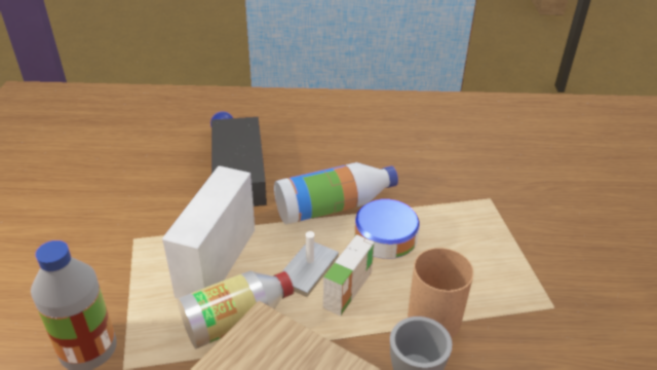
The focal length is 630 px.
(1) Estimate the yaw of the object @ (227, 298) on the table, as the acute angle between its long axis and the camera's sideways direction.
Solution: 29°
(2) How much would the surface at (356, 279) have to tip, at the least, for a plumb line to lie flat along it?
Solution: 0°
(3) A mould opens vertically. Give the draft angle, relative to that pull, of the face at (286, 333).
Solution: 90°
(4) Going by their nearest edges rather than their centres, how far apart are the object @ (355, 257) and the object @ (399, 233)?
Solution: 1.0 in
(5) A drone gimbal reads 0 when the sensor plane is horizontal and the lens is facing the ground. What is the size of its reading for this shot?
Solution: 51°
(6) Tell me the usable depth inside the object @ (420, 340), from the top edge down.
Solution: 2.0 in
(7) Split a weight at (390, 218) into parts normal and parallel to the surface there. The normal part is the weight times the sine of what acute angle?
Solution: 90°
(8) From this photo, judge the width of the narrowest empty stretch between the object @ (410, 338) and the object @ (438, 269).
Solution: 0.6 in
